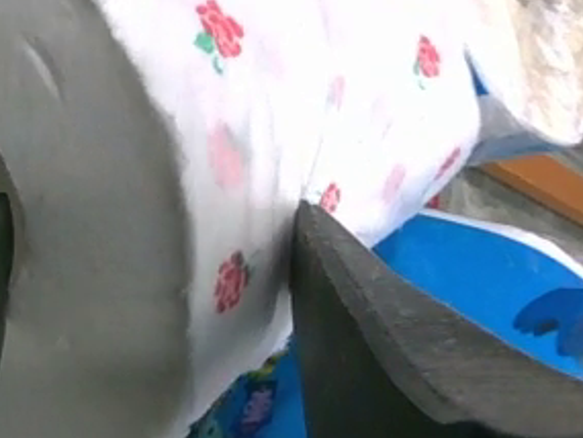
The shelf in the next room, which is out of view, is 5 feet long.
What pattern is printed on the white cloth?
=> It has small red roses with green leaves scattered over it.
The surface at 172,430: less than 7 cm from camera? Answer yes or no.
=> No.
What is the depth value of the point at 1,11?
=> 12.4 cm.
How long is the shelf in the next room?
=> 5 feet
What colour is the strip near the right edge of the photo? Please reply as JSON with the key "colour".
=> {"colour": "orange-brown"}
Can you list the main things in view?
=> White patterned cloth, grey gripper parts, blue item with white edge, orange-brown strip
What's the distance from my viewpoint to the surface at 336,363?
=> 11.2 cm.
